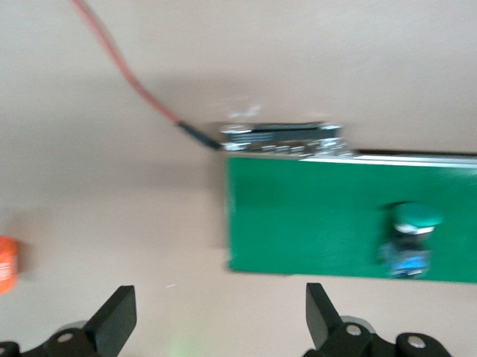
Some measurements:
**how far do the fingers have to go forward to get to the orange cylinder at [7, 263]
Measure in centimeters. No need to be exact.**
About 25 cm

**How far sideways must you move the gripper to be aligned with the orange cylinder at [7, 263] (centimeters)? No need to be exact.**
34 cm to the left

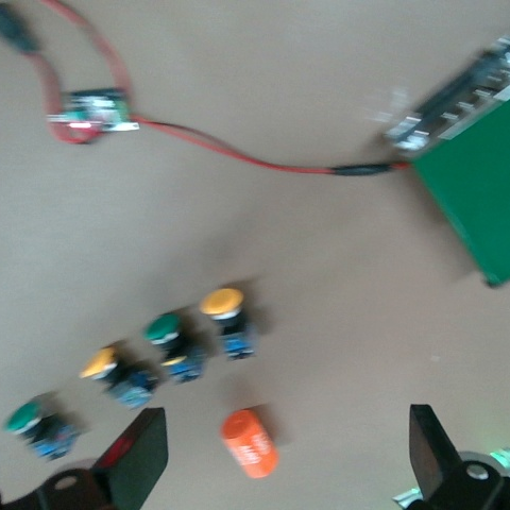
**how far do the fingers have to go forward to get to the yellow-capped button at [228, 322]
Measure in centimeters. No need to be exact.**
About 27 cm

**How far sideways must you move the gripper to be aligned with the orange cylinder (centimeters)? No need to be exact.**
7 cm to the left

